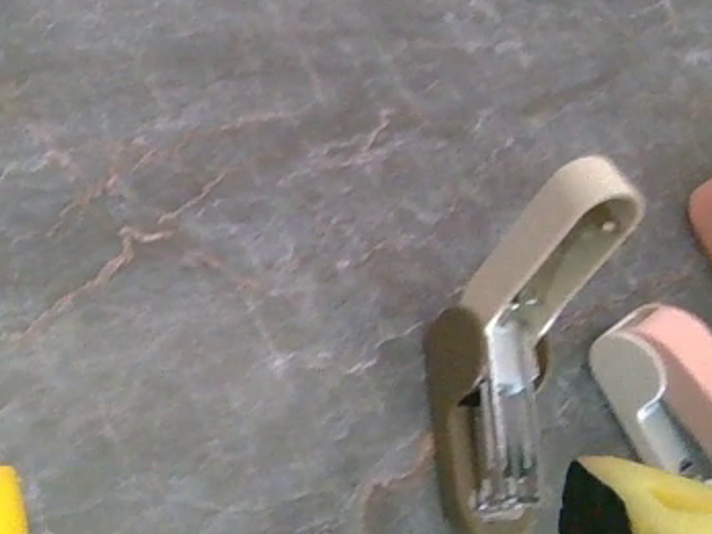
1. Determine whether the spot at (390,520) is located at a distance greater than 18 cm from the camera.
yes
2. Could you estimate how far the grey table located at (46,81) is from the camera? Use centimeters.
It's roughly 21.2 cm from the lens.
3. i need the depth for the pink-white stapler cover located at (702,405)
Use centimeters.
I'd estimate 26.5 cm.
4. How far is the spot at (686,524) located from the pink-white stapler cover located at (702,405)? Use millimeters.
Approximately 203 mm.
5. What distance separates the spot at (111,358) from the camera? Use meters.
0.198 m or so.
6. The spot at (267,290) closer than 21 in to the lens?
yes
